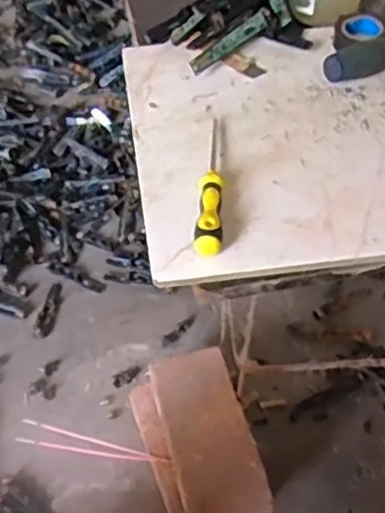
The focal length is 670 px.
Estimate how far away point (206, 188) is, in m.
0.55
